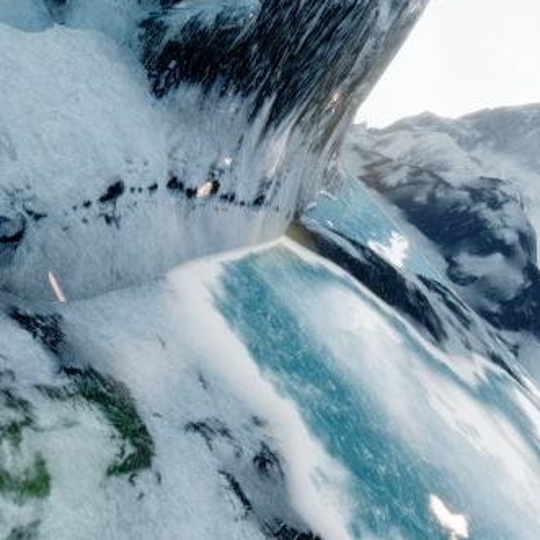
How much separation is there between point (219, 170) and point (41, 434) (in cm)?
708

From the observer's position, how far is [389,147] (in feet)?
229

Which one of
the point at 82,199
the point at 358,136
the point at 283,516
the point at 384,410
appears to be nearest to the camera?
the point at 283,516

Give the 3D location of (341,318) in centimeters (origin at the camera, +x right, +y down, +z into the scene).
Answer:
(183, 133, 1410)

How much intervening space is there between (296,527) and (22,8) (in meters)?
7.34

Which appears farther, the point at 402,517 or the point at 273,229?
the point at 273,229

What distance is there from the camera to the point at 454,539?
31.5ft

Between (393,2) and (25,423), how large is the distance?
21885mm

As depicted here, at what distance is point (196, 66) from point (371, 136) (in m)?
72.6

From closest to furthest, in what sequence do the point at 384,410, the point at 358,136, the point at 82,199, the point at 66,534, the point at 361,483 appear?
1. the point at 66,534
2. the point at 82,199
3. the point at 361,483
4. the point at 384,410
5. the point at 358,136

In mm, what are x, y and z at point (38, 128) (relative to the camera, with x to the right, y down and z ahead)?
(-2851, -1724, 6218)

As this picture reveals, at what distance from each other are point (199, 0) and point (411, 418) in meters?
9.84

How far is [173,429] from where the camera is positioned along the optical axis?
5446mm

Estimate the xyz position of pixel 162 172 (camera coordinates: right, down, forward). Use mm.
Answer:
(-1780, -1568, 8394)

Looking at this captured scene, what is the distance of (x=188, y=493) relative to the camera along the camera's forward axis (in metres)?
4.87

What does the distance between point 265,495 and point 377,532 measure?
9.14ft

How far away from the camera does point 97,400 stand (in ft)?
15.7

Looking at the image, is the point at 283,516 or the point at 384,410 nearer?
the point at 283,516

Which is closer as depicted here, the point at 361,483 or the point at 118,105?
the point at 118,105

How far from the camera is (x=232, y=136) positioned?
10555mm

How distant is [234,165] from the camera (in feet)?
35.5

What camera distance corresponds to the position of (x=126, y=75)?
8.07 meters

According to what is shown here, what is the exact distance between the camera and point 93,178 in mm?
6728
